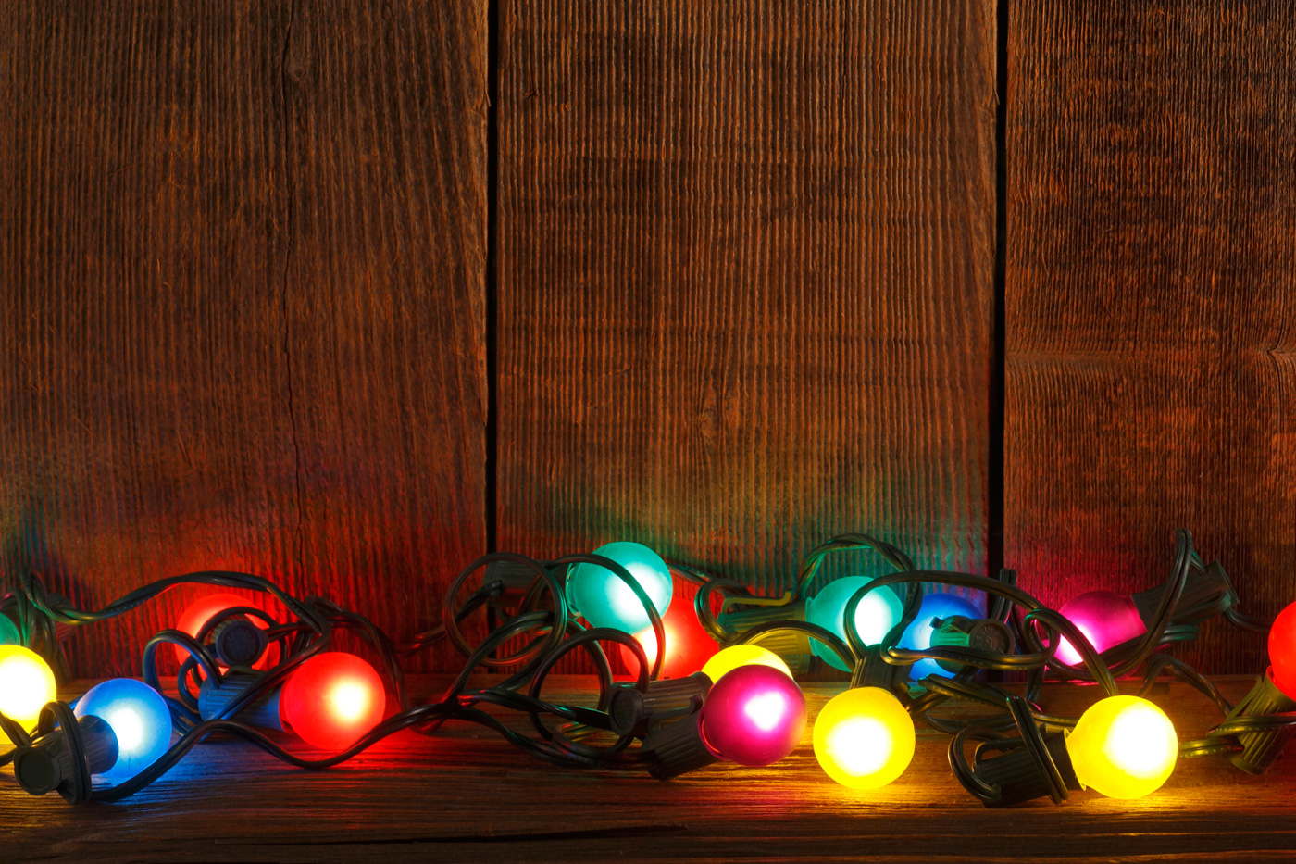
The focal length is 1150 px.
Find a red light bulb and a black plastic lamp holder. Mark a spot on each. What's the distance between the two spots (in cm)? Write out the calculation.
Red light bulb: at (753, 716), depth ≈ 31.9 cm
Black plastic lamp holder: at (1028, 772), depth ≈ 31.5 cm
Difference across the image ≈ 7.6 cm
Depth difference = 31.9 − 31.5 = 0.4 cm
Distance = √(difference across the image² + depth difference²) = √(7.6² + 0.4²) = 7.6 cm
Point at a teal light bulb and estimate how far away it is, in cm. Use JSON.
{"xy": [615, 591], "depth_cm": 36.9}
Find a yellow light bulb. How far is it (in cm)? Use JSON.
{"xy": [1123, 747], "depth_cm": 31.0}
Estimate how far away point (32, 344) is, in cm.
40.9
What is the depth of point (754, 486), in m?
0.413
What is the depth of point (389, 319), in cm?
40.8
